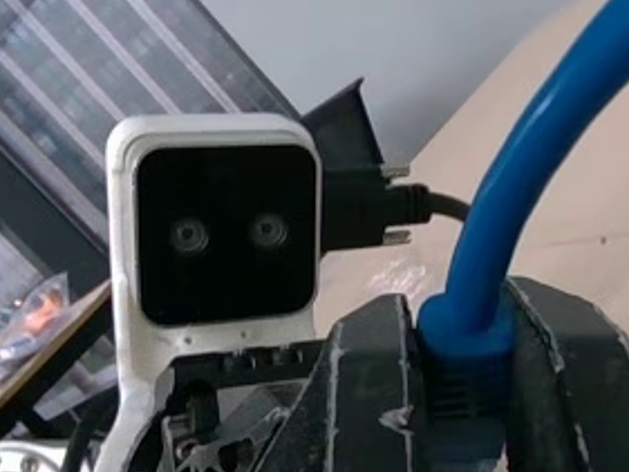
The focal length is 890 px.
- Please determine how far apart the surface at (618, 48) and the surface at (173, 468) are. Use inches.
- 5.6 inches.
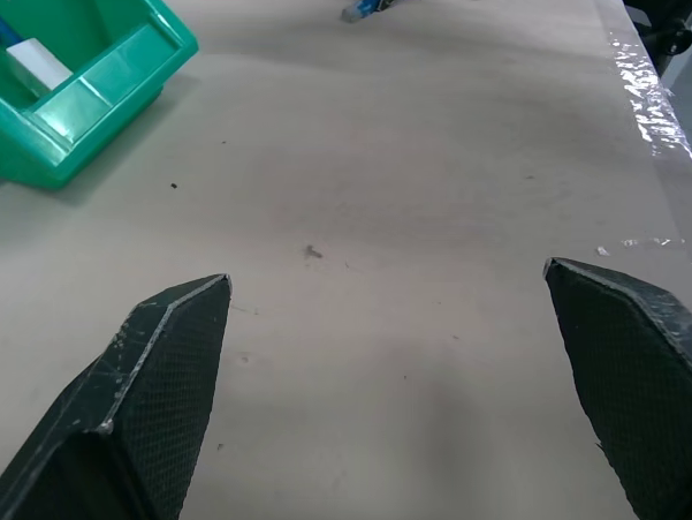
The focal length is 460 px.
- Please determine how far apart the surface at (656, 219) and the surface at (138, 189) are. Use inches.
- 8.2 inches.
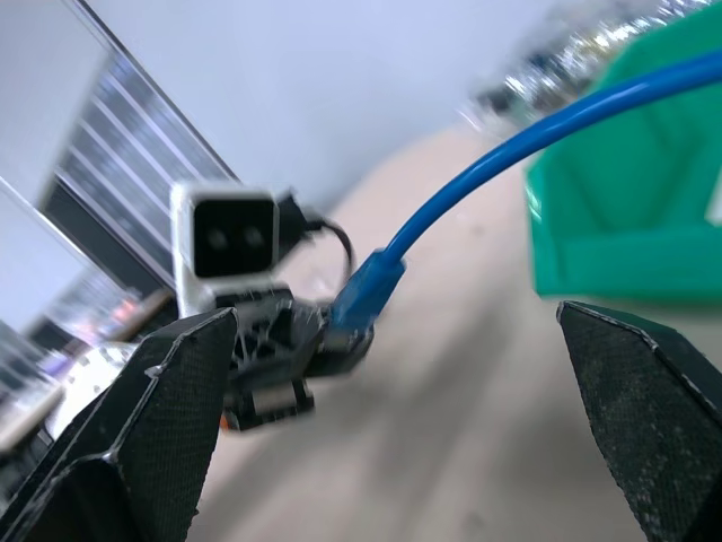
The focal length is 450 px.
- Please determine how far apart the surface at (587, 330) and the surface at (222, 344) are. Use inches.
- 2.9 inches.
